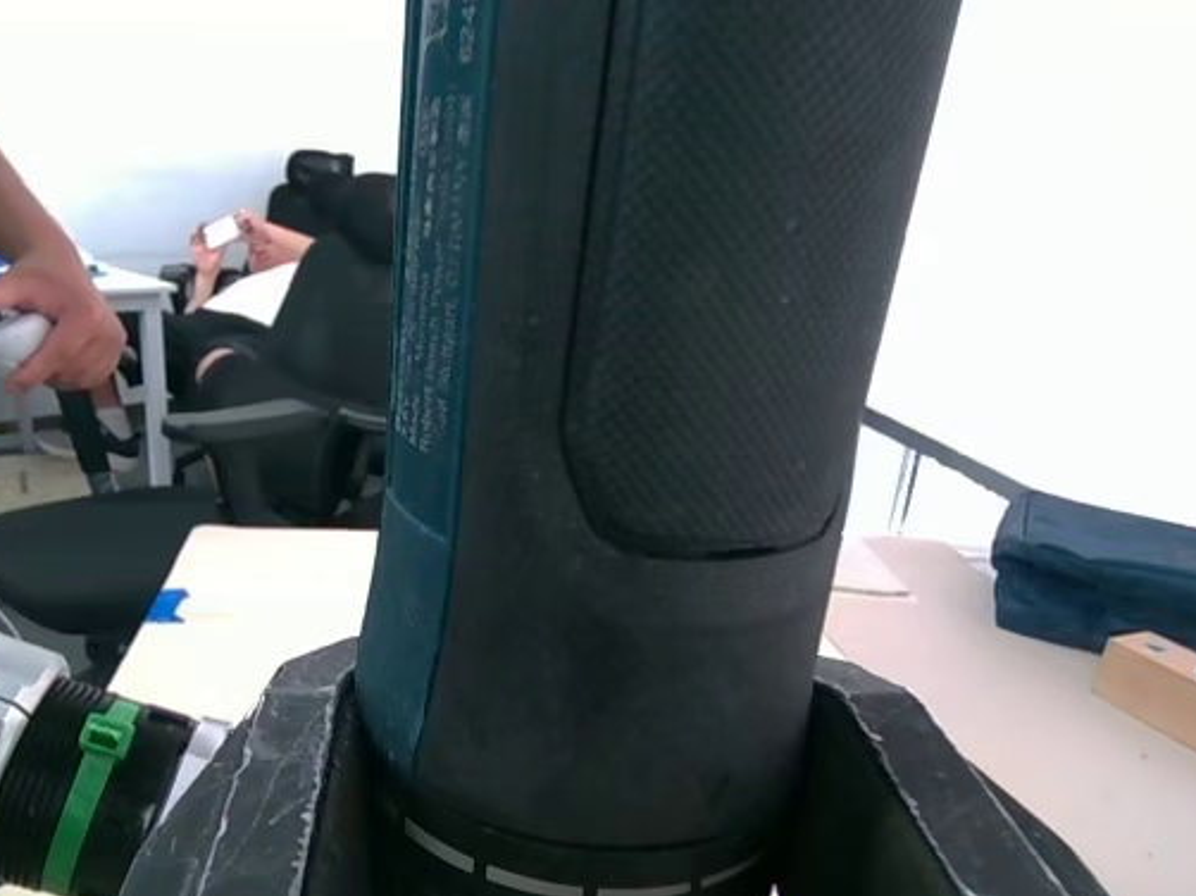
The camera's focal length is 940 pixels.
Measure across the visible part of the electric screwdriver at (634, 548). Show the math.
True size ~ 3.3 cm
Opposite edges: (384, 528), (833, 564)
Size in the image = sqrt((833 - 384)**2 + (564 - 528)**2) = 450 px
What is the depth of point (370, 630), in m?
0.076
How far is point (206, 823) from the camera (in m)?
0.064
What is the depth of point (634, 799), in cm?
6.8
